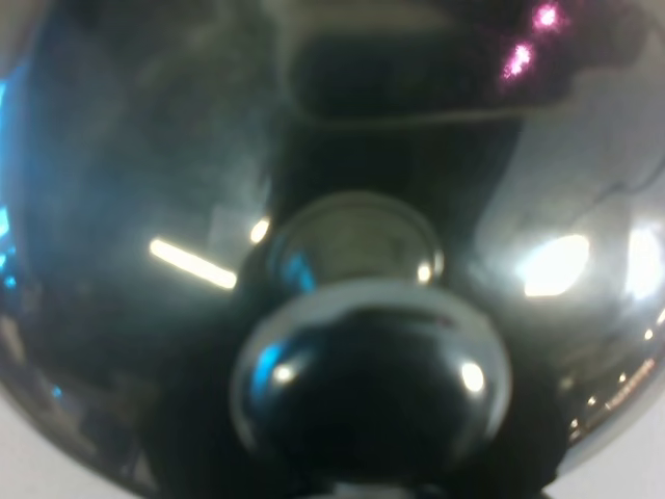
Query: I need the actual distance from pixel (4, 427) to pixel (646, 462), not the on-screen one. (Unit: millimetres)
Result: Approximately 173 millimetres.
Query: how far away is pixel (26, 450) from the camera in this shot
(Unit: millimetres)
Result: Depth: 171 millimetres.
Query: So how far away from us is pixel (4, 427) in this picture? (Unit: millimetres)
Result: I'd say 168 millimetres.
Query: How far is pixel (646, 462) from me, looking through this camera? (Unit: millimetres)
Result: 176 millimetres or so.
